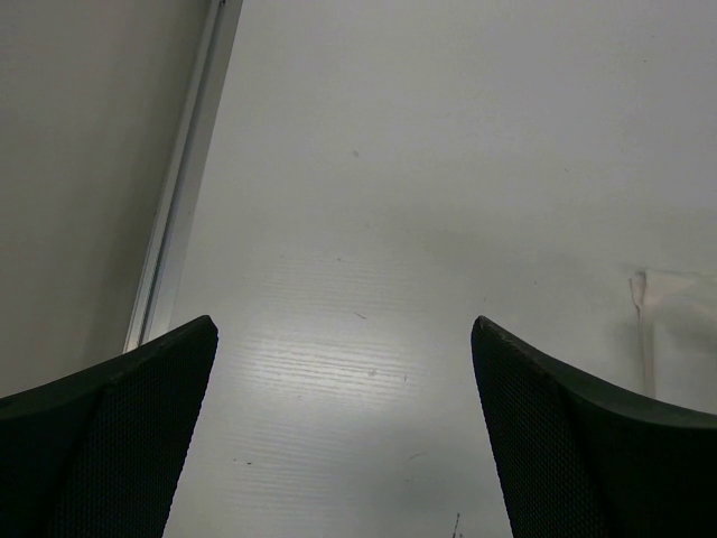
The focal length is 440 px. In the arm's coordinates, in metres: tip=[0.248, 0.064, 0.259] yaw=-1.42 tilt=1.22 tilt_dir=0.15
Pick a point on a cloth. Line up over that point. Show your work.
Cloth: at (676, 303)
Going straight down, the gripper lands at: (358, 386)
Error right in the image ≈ 0.290 m
Error up in the image ≈ 0.074 m
Image right, in the arm's axes = (cos(yaw), sin(yaw)) = (cos(-1.42), sin(-1.42)) = (0.150, -0.989)
Image up, in the arm's axes = (-sin(yaw), cos(yaw)) = (0.989, 0.150)
Move = error right × image right + error up × image up = 0.290 × (0.150, -0.989) + 0.074 × (0.989, 0.150) = (0.117, -0.276) m
Goal = tip + move = (0.248, 0.064) + (0.117, -0.276) = (0.365, -0.212) m
Length of the move = √(0.117² + (-0.276)²) = 0.300 m
Lined up already (within 0.02 m)? 0.300 ≥ 0.02, so no
